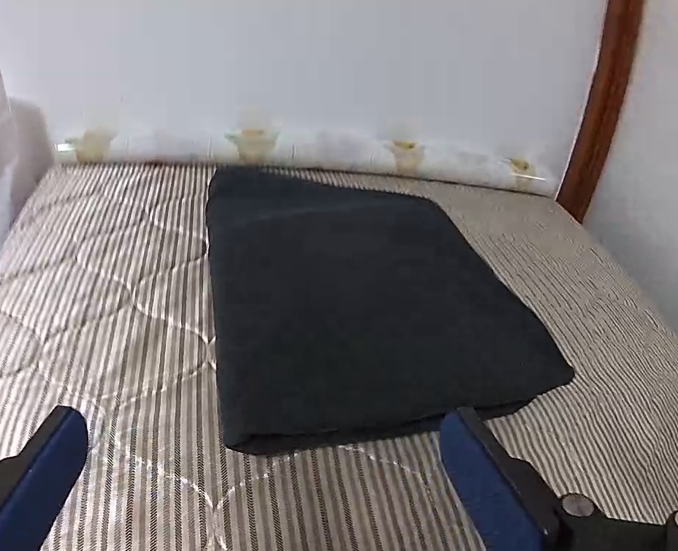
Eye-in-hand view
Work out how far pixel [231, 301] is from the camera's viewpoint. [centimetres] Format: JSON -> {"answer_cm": 32.9}
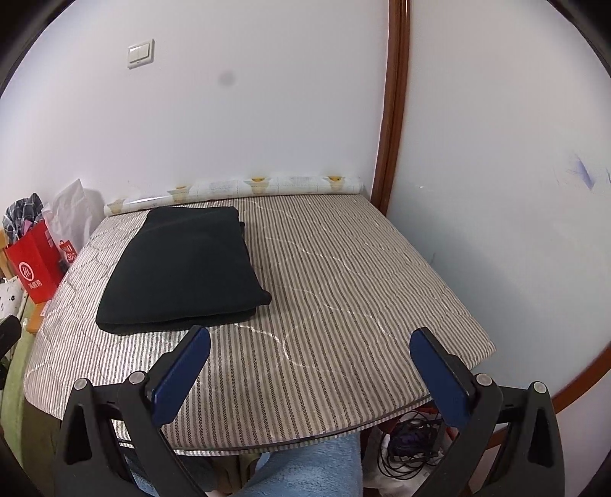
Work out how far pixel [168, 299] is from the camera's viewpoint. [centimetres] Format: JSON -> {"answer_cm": 28.5}
